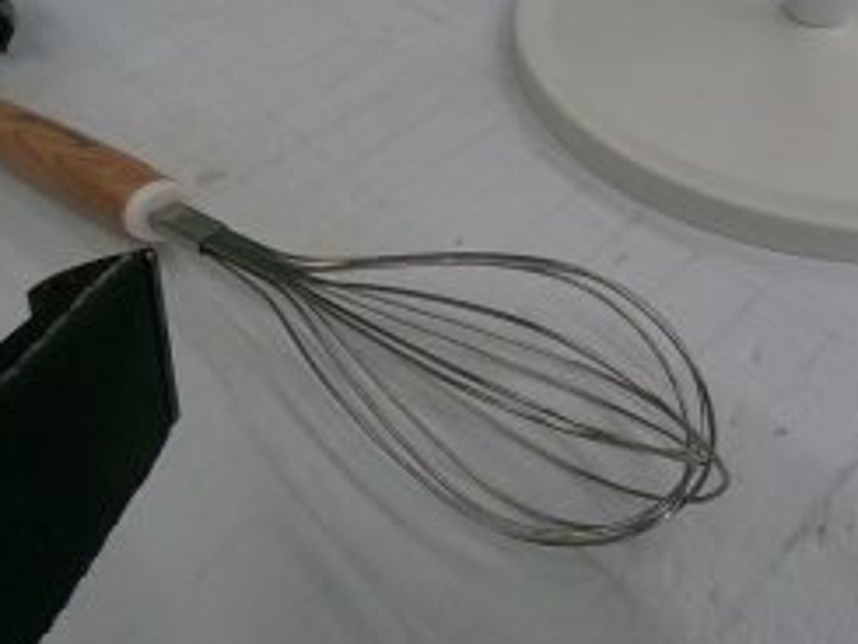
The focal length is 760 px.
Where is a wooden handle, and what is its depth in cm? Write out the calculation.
Position in the image: (54, 155)
Opposite edges: (35, 178), (60, 128)
Span in pixels = √((60 - 35)² + (178 - 128)²) = 56 px
True span ≈ 1.7 cm
Distance from the camera = focal length · true span / span in pixels = 760 · 1.7 / 56 = 23.1 cm
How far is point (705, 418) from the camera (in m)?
0.172
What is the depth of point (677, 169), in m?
0.212
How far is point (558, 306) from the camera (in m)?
0.196
